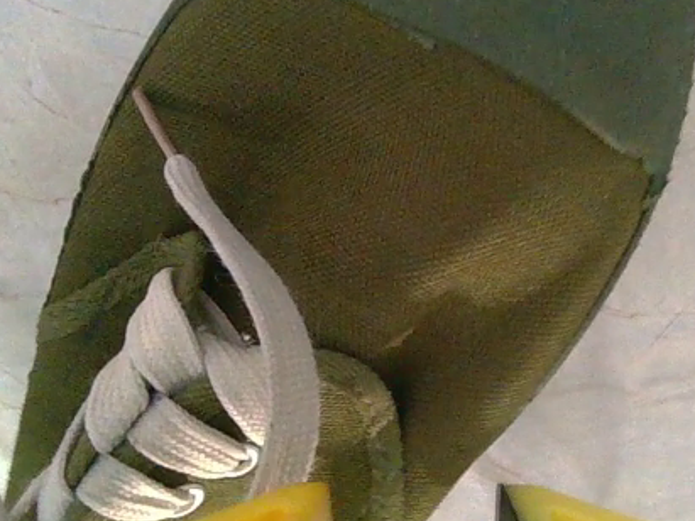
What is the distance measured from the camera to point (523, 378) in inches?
4.85

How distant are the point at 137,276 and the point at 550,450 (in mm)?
104

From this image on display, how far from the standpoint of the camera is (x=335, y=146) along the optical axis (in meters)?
0.120

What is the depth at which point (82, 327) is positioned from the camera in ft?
0.466

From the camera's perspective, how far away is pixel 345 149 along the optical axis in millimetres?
119

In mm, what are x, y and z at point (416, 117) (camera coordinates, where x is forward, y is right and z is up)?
(115, 12, 25)

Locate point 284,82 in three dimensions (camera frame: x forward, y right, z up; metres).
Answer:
(0.119, -0.011, 0.032)

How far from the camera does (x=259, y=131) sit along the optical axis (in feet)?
0.402

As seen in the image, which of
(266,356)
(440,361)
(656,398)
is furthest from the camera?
(656,398)

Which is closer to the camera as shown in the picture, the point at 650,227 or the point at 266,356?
the point at 266,356

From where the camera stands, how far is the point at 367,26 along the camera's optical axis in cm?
11.3

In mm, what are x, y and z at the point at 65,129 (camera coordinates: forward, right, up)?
(175, -71, 33)

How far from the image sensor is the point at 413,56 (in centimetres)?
11.2

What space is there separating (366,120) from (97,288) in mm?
66

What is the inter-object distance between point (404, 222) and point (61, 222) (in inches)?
4.20

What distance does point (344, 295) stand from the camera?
125 millimetres

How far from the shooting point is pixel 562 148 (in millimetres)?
110

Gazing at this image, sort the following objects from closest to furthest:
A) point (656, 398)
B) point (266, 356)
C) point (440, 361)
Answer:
point (266, 356)
point (440, 361)
point (656, 398)

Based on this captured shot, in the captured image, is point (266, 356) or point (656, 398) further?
point (656, 398)

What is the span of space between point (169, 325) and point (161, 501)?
30 mm

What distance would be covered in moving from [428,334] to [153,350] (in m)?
0.049

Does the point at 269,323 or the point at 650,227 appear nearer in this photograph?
the point at 269,323

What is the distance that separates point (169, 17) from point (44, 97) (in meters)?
0.065
